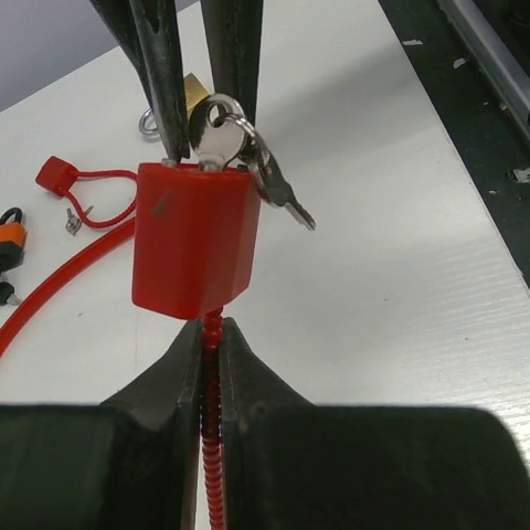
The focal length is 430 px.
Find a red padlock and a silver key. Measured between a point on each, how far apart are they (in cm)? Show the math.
Red padlock: at (198, 215), depth ≈ 8.3 cm
Silver key: at (216, 140), depth ≈ 9.4 cm
Gap in the image plane ≈ 1.8 cm
Depth gap = 9.4 − 8.3 = 1.1 cm
Straight-line distance = √(gap in the image plane² + depth gap²) = √(1.8² + 1.1²) = 2.1 cm
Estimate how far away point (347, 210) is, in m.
0.283
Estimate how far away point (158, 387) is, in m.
0.085
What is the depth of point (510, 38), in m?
0.281
